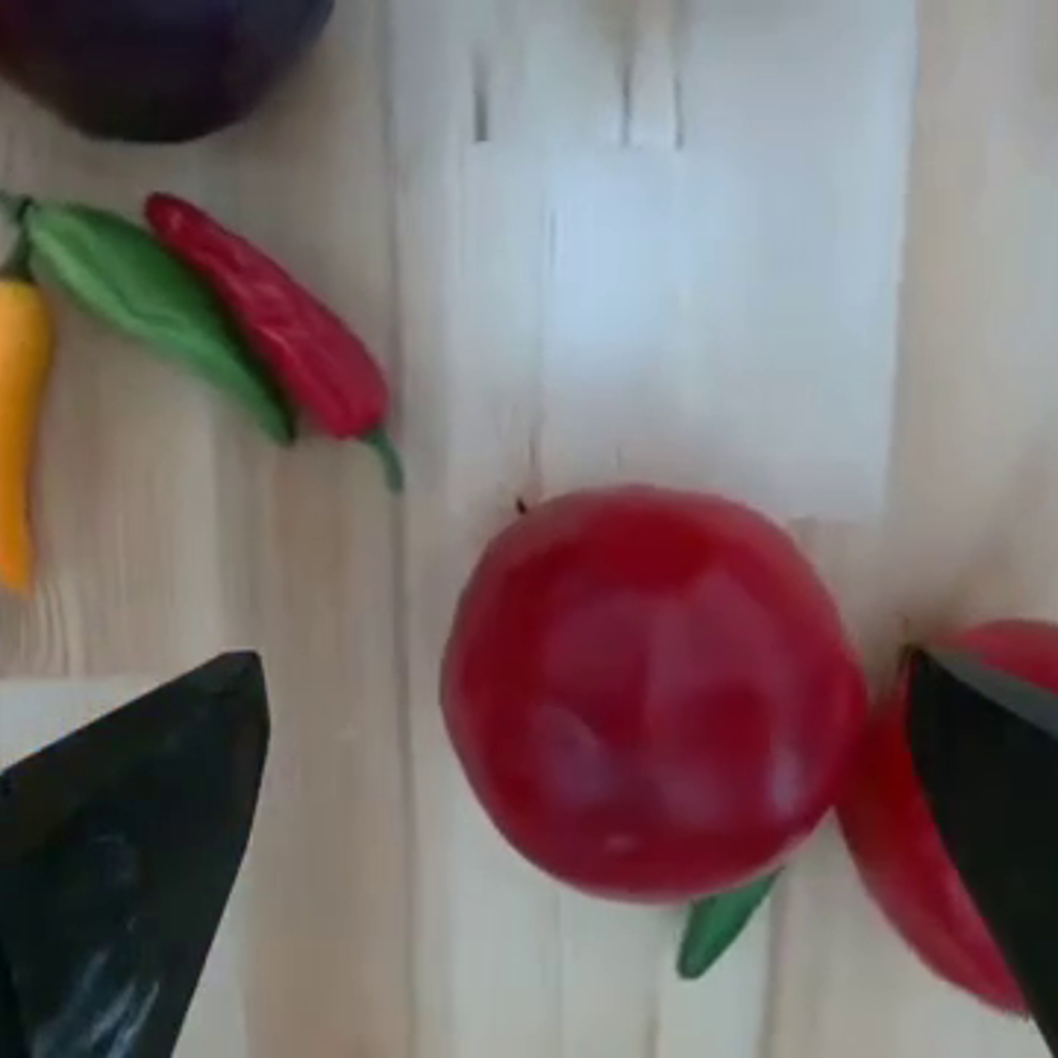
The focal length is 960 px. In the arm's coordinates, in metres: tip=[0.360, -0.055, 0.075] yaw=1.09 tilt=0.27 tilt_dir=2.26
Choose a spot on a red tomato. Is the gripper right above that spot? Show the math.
Red tomato: at (650, 692)
Going straight down, the gripper lands at: (550, 640)
Offset right in the image ≈ 0.014 m
Offset up in the image ≈ -0.006 m
Image right, in the arm's axes = (cos(yaw), sin(yaw)) = (cos(1.09), sin(1.09)) = (0.462, 0.887)
Image up, in the arm's axes = (-sin(yaw), cos(yaw)) = (-0.887, 0.462)
Move = offset right × image right + offset up × image up = 0.014 × (0.462, 0.887) + (-0.006) × (-0.887, 0.462) = (0.012, 0.010) m
Goal = tip + move = (0.360, -0.055) + (0.012, 0.010) = (0.372, -0.045) m
Distance to move = √(0.012² + 0.010²) = 0.016 m
Lined up (within 0.02 m)? 0.016 < 0.02, so yes
